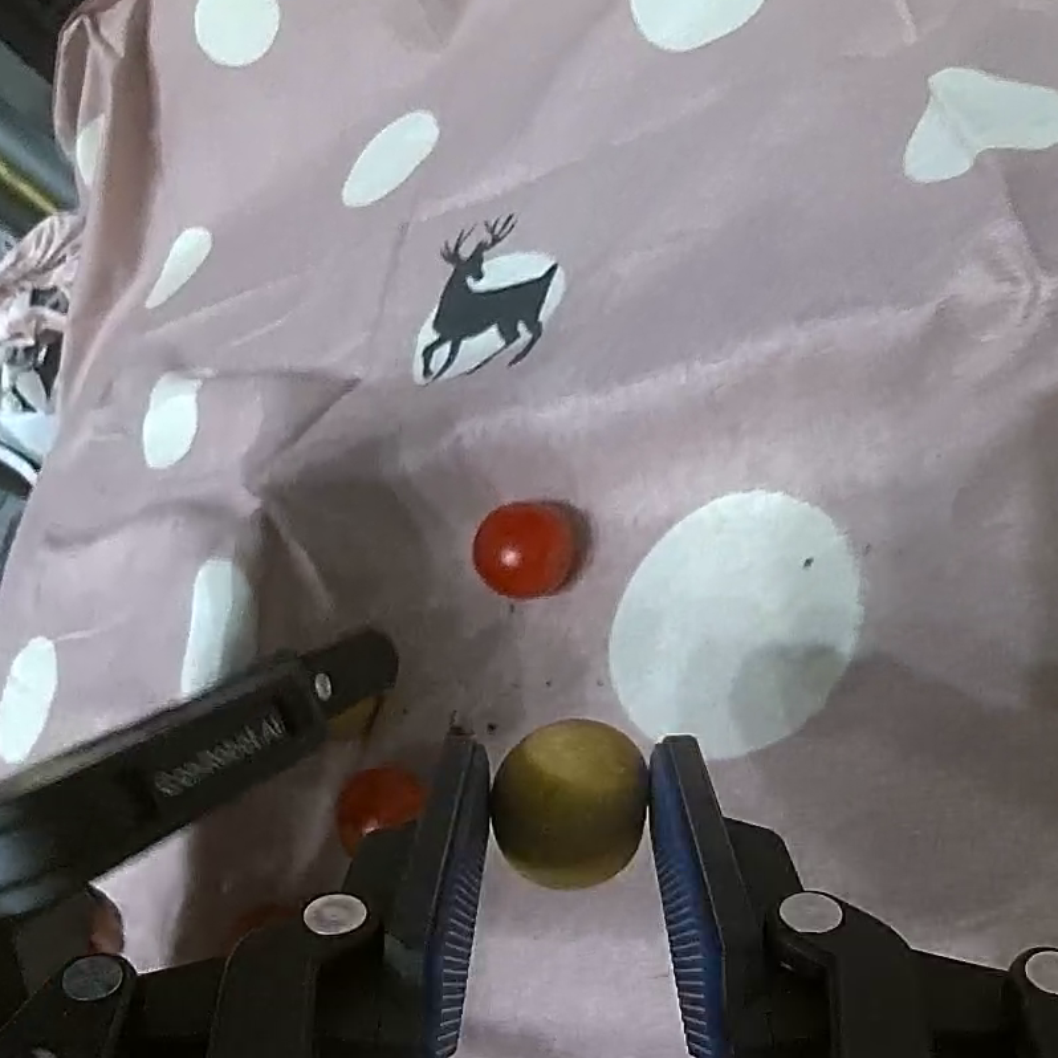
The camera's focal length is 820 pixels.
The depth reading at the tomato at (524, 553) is 222 millimetres.
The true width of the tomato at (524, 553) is 30 millimetres.
